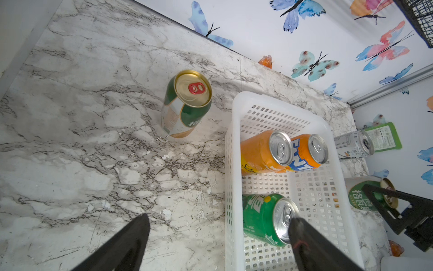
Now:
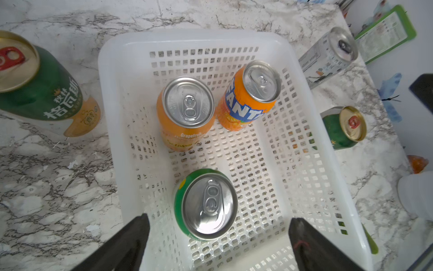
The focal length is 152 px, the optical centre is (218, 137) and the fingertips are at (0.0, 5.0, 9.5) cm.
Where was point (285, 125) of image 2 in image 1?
[315, 181]
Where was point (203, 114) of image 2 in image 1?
[286, 158]
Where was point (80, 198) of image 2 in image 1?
[164, 185]
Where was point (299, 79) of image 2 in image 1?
[334, 154]
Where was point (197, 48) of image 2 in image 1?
[278, 112]
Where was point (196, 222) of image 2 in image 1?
[276, 227]
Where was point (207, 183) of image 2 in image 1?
[286, 204]
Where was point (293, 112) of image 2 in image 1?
[324, 174]
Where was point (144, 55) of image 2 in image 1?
[249, 105]
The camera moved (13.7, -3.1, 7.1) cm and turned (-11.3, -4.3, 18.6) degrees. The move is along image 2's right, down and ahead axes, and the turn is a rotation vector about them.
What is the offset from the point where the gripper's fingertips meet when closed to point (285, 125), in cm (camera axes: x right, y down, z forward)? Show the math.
In image 1: (315, 181)
Lens distortion: small
Without the rotation = (315, 181) rotated by (11.3, 4.3, -18.6) degrees = (335, 116)
Parallax in x = 335 - 285 = 50 px
Pixels from centre = 335 - 218 = 117 px
Depth = (focal length · move right - pixels from centre · move ahead) / parallax = (152 · 13.7 - 117 · 7.1) / 50 = (2082.4 - 830.7) / 50 = 1251.7 / 50 = 25.0 cm
Right of the camera = (x - centre x) · depth / focal length = (285 - 218) · 25.0 / 152 = 11.0 cm
Down from the camera = (y - centre y) · depth / focal length = (125 - 137) · 25.0 / 152 = -2.0 cm
From the fingertips = (right, down, depth) - fingertips = (11.0, -2.0, 25.0) - (0.0, 5.0, 9.5) = (11.0, -7.0, 15.5) cm
Would the fingertips close on that exact spot? no
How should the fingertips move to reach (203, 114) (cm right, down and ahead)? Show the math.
In image 1: (286, 158)
Lens distortion: small
Without the rotation = (286, 158) rotated by (11.3, 4.3, -18.6) degrees = (299, 103)
Parallax in x = 299 - 203 = 96 px
Pixels from centre = 299 - 218 = 81 px
Depth = (focal length · move right - pixels from centre · move ahead) / parallax = (152 · 13.7 - 81 · 7.1) / 96 = (2082.4 - 575.1) / 96 = 1507.3 / 96 = 15.7 cm
Right of the camera = (x - centre x) · depth / focal length = (203 - 218) · 15.7 / 152 = -1.5 cm
Down from the camera = (y - centre y) · depth / focal length = (114 - 137) · 15.7 / 152 = -2.4 cm
From the fingertips = (right, down, depth) - fingertips = (-1.5, -2.4, 15.7) - (0.0, 5.0, 9.5) = (-1.5, -7.4, 6.2) cm
Would the fingertips close on that exact spot? no
